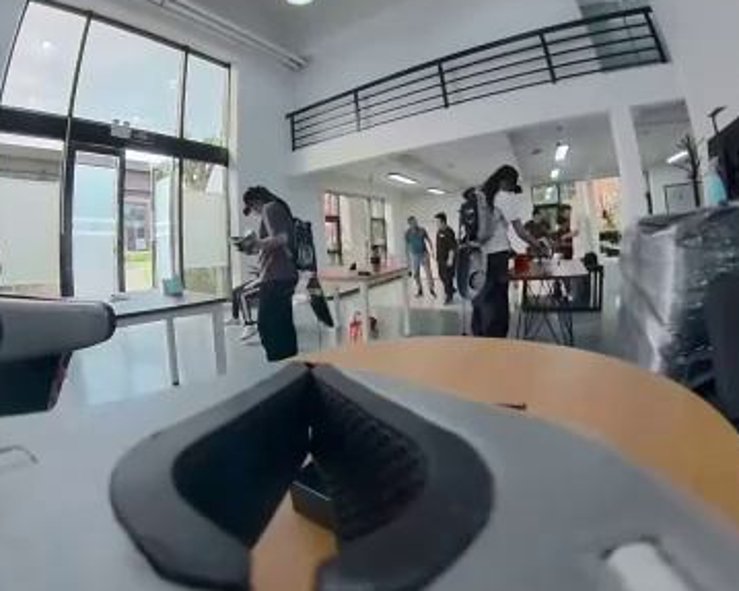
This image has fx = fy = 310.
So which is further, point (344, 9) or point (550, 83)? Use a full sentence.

Checking point (344, 9) against point (550, 83), the farther from the camera turns out to be point (344, 9).

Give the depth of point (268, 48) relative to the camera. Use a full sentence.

Along the camera's viewing axis, point (268, 48) is 401 cm out.

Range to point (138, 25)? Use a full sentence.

Measured from the camera, point (138, 25) is 243 cm away.

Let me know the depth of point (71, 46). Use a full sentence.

Point (71, 46) is at a depth of 190 cm.

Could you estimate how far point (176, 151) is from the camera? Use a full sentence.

Along the camera's viewing axis, point (176, 151) is 353 cm out.

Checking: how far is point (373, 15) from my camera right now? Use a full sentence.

From where the picture was taken, point (373, 15) is about 389 cm away.

